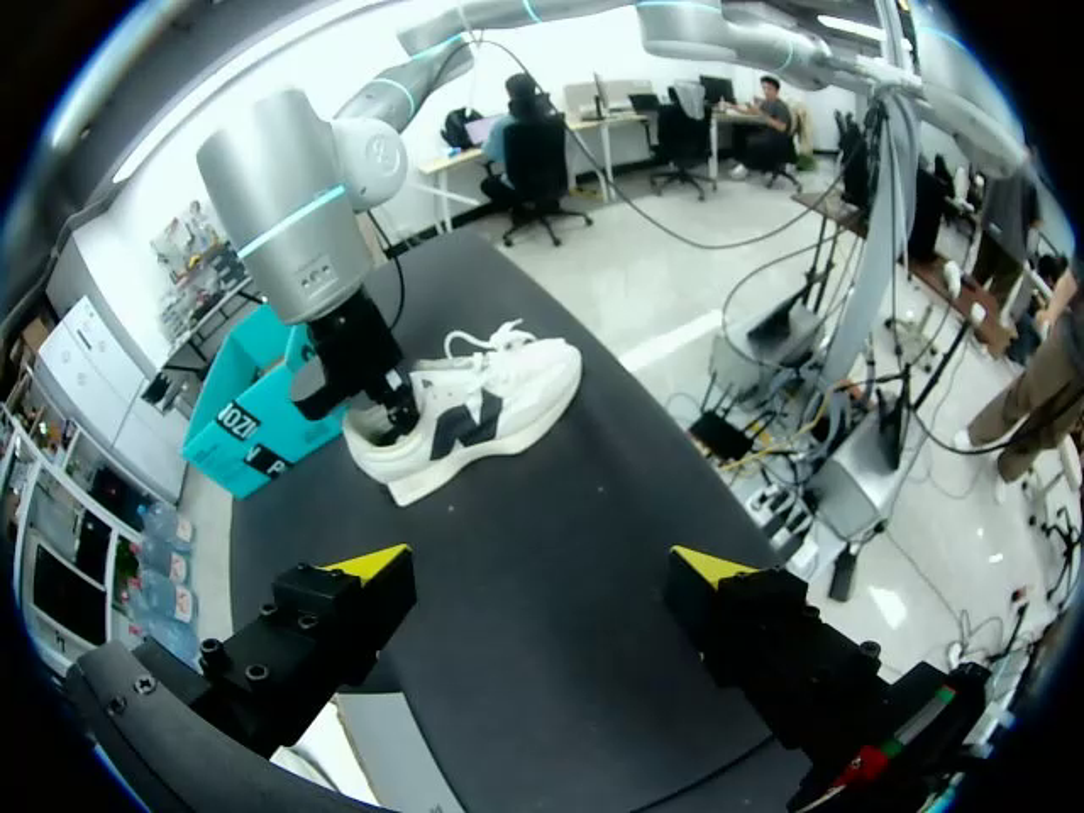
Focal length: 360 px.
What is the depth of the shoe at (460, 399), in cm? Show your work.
True size ≈ 13.0 cm
Endpoints: (432, 362), (503, 454)
Apparent size = √((503 - 432)² + (454 - 362)²) = 116 px
Distance from the camera = focal length · true size / apparent size = 360 · 13.0 / 116 = 40.3 cm
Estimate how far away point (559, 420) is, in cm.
42.5
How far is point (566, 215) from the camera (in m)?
2.57
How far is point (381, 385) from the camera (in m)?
0.29
